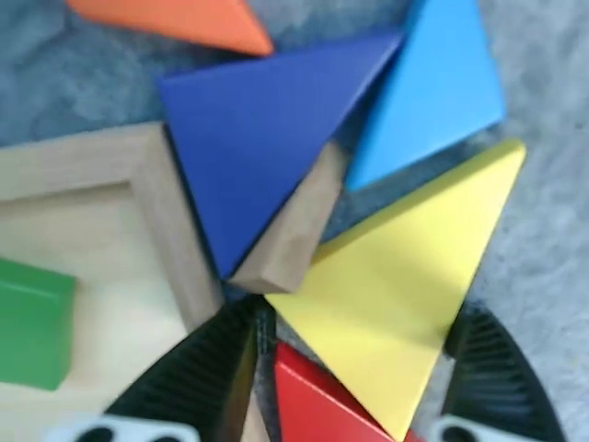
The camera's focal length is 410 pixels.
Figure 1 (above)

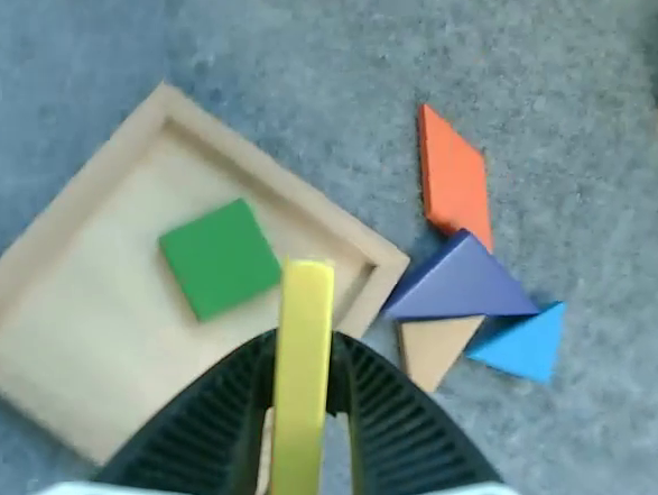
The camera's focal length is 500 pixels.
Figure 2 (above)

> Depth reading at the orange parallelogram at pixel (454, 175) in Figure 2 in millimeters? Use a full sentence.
The image puts the orange parallelogram at pixel (454, 175) in Figure 2 at a depth of 208mm.
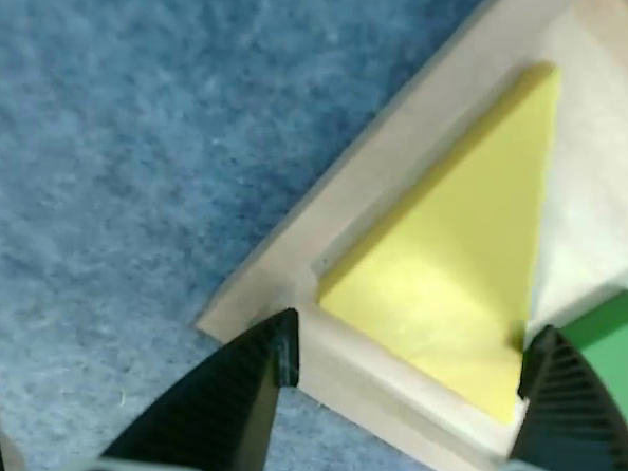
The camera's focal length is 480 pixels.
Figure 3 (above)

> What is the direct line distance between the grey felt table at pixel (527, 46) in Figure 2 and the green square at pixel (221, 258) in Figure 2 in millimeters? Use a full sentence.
Going straight from the grey felt table at pixel (527, 46) in Figure 2 to the green square at pixel (221, 258) in Figure 2 covers 175mm.
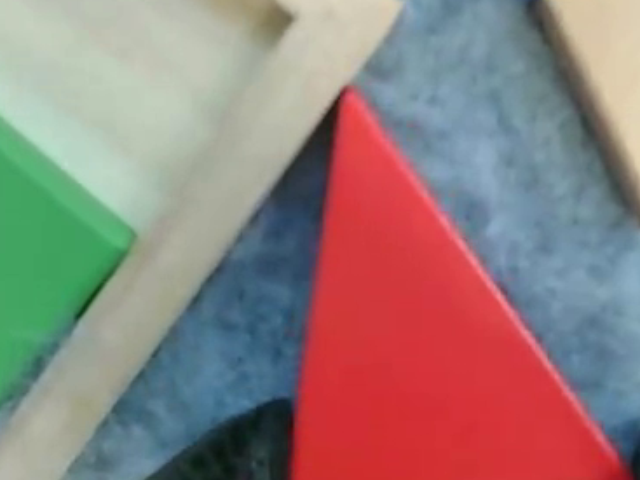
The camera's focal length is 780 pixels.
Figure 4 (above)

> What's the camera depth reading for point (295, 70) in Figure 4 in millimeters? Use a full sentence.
By my estimate, point (295, 70) in Figure 4 is 102mm from the camera.
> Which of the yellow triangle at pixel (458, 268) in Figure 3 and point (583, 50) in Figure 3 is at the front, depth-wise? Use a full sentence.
Between the yellow triangle at pixel (458, 268) in Figure 3 and point (583, 50) in Figure 3, the one more in the foreground is point (583, 50) in Figure 3.
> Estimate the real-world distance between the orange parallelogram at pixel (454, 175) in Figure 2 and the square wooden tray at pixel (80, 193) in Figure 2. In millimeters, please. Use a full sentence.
The vector from the orange parallelogram at pixel (454, 175) in Figure 2 to the square wooden tray at pixel (80, 193) in Figure 2 has a length of 144mm.
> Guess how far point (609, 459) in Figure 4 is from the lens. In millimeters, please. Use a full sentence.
Relative to the camera, point (609, 459) in Figure 4 sits at a depth of 102mm.
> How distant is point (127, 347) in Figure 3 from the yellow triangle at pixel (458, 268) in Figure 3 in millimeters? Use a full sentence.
The actual distance between the yellow triangle at pixel (458, 268) in Figure 3 and point (127, 347) in Figure 3 is close to 90mm.
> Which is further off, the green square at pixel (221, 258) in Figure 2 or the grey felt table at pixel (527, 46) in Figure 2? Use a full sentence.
Of the green square at pixel (221, 258) in Figure 2 and the grey felt table at pixel (527, 46) in Figure 2, the more remote from the camera is the grey felt table.
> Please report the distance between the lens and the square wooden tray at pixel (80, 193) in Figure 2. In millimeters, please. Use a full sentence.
The square wooden tray at pixel (80, 193) in Figure 2 is at a depth of 185mm.
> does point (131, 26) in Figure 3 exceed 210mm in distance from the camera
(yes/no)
No
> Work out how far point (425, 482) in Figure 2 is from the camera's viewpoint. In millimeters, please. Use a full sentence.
From where the picture was taken, point (425, 482) in Figure 2 is about 79mm away.
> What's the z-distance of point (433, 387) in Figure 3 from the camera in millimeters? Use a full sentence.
The camera is separated from point (433, 387) in Figure 3 by 134mm.
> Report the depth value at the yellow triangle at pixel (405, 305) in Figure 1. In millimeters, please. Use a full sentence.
The range from the camera to the yellow triangle at pixel (405, 305) in Figure 1 is 104mm.
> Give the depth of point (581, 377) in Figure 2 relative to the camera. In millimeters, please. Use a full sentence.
From where the picture was taken, point (581, 377) in Figure 2 is about 206mm away.
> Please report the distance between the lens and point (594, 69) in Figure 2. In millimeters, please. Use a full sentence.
The image puts point (594, 69) in Figure 2 at a depth of 243mm.
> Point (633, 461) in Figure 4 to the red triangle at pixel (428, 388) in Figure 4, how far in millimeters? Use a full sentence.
In the real scene, point (633, 461) in Figure 4 and the red triangle at pixel (428, 388) in Figure 4 are separated by 30mm, point to point.
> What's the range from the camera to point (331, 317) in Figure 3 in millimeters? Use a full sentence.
Point (331, 317) in Figure 3 has a depth from the camera of 123mm.
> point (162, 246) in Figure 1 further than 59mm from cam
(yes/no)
Yes
